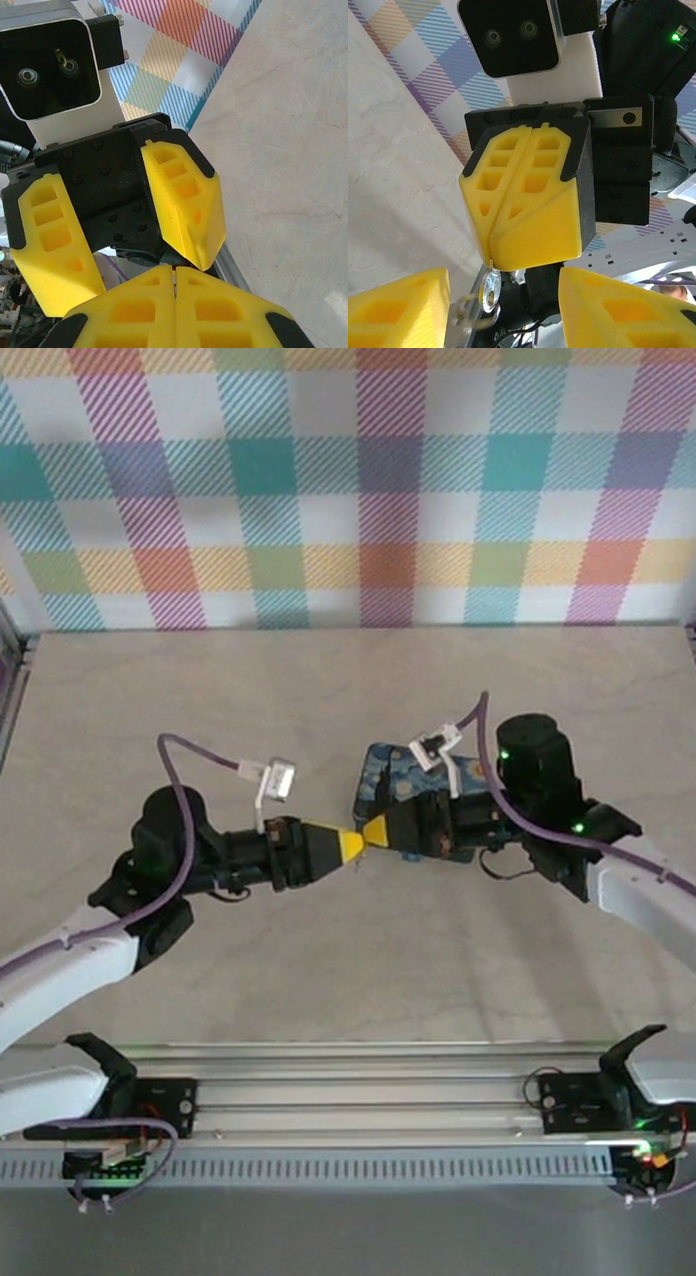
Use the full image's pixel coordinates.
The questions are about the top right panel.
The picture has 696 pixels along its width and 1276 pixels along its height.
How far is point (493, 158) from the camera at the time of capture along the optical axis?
124mm

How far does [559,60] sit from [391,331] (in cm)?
12.7

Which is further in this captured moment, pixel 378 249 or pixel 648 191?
pixel 378 249

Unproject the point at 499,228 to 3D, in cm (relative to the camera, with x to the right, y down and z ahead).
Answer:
(-0.8, 1.8, 9.5)

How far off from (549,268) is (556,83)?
35.2 centimetres

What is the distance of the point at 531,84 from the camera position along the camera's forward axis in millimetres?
153

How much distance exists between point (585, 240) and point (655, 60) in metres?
0.138

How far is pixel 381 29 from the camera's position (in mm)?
679

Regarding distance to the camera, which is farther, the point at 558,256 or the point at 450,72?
the point at 450,72

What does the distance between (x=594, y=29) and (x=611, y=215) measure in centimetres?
9.3

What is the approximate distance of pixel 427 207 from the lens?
47.7 cm

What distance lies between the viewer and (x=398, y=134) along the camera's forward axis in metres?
0.519

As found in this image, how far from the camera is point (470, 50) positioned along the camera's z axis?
26.49 inches

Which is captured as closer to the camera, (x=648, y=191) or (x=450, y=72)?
(x=648, y=191)

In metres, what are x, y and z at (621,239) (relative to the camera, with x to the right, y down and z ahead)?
(0.243, 0.161, 0.713)

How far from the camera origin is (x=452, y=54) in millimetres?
680

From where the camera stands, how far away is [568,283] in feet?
0.268
